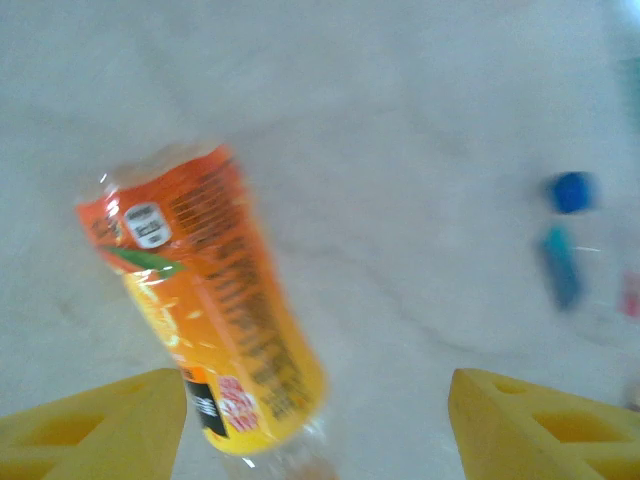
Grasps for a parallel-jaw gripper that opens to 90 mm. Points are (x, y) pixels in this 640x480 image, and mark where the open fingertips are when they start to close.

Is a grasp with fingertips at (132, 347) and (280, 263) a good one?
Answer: Yes

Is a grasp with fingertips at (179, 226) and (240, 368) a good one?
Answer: No

